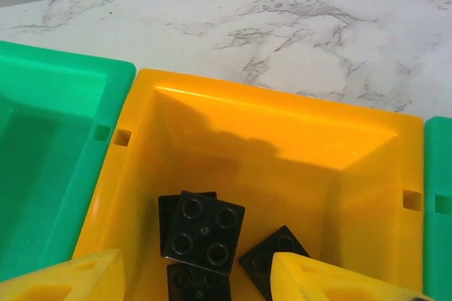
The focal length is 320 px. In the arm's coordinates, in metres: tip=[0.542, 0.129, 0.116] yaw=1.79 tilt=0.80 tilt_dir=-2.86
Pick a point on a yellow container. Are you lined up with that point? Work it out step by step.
Yellow container: at (330, 171)
Spot straight below the gripper: (206, 268)
Error right in the image ≈ 0.069 m
Error up in the image ≈ 0.050 m
Image right, in the arm's axes = (cos(yaw), sin(yaw)) = (cos(1.79), sin(1.79)) = (-0.217, 0.976)
Image up, in the arm's axes = (-sin(yaw), cos(yaw)) = (-0.976, -0.217)
Move = error right × image right + error up × image up = 0.069 × (-0.217, 0.976) + 0.050 × (-0.976, -0.217) = (-0.064, 0.056) m
Goal = tip + move = (0.542, 0.129) + (-0.064, 0.056) = (0.478, 0.185) m
Distance to move = √((-0.064)² + 0.056²) = 0.085 m
Lined up (within 0.02 m)? 0.085 ≥ 0.02, so no
